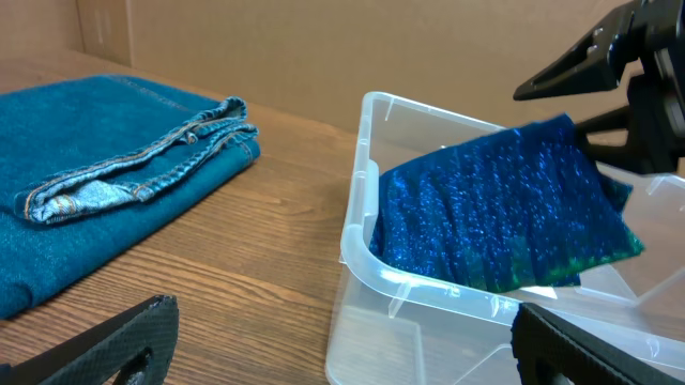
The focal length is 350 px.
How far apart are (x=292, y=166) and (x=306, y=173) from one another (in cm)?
2.4

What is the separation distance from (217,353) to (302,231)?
152mm

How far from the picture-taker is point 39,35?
568 millimetres

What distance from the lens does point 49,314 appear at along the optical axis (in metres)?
0.23

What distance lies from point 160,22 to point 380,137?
1.496 ft

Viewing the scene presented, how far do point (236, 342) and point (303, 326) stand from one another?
0.171 ft

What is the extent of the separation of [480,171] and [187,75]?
554 mm

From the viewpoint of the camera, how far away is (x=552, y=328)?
0.254 ft

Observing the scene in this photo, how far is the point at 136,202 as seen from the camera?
0.954ft

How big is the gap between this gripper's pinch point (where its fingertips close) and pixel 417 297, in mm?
71

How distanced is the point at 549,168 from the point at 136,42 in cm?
67.0

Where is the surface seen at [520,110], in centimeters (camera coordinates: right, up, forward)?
(29.4, 13.8, 57.5)

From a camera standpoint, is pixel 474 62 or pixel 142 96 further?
pixel 474 62

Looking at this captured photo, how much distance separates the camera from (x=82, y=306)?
244mm

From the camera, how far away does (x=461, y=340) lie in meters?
0.18

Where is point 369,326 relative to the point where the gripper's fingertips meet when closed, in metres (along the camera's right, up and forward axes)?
(0.015, -0.039, 0.095)

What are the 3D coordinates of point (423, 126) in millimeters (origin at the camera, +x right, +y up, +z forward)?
(87, 74, 383)

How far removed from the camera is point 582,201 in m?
0.26

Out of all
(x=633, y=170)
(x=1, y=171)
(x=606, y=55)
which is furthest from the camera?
(x=1, y=171)

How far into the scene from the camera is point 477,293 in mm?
156

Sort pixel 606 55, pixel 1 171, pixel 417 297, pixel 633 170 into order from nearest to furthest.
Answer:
pixel 417 297 < pixel 606 55 < pixel 633 170 < pixel 1 171

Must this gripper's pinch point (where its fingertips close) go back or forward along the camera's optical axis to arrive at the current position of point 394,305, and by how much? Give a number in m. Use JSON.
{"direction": "forward", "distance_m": 0.076}

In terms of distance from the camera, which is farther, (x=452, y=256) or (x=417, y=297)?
(x=452, y=256)

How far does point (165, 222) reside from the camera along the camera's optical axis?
0.32 metres

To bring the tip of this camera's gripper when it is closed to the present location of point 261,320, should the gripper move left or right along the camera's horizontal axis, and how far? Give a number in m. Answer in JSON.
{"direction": "left", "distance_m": 0.063}

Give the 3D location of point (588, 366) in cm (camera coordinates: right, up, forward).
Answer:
(4.7, -3.3, 6.6)

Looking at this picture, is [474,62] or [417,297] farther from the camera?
[474,62]
